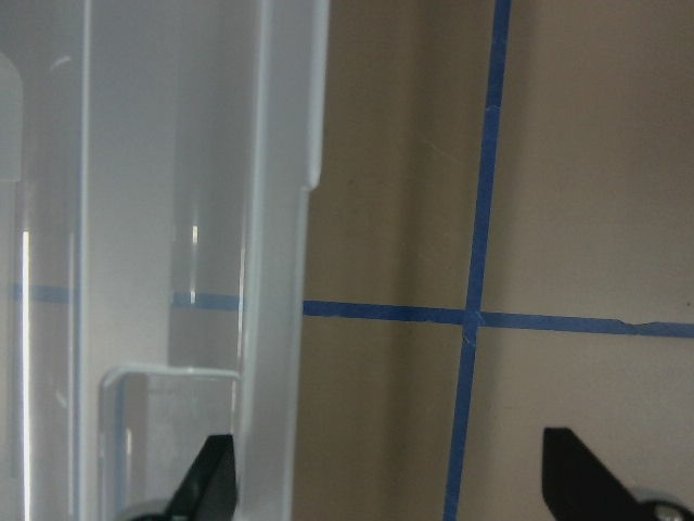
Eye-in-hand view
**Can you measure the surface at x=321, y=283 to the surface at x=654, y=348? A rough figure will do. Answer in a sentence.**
distance from the surface at x=321, y=283 to the surface at x=654, y=348 is roughly 23 centimetres

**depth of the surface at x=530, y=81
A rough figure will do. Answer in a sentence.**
Relative to the camera, the surface at x=530, y=81 sits at a depth of 32 centimetres.

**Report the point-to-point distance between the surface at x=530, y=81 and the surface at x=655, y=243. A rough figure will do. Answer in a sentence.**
Measured in 3D, the distance from the surface at x=530, y=81 to the surface at x=655, y=243 is 14 centimetres.

